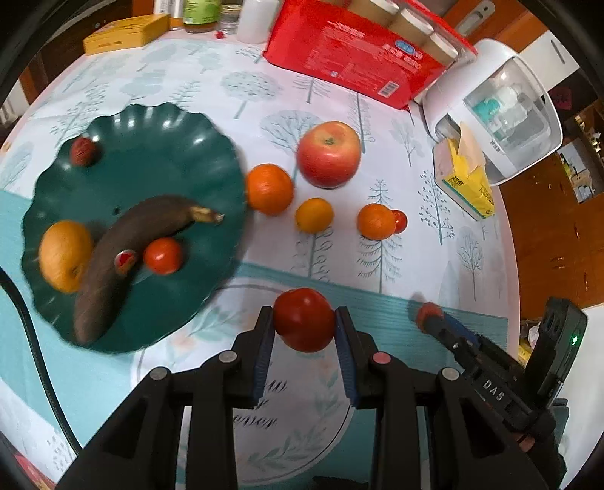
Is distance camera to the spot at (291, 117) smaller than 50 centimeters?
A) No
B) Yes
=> B)
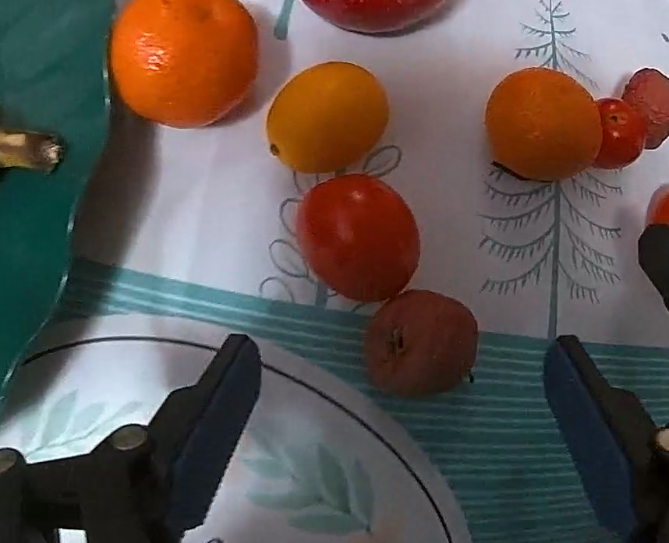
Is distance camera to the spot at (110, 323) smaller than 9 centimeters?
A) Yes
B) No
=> B)
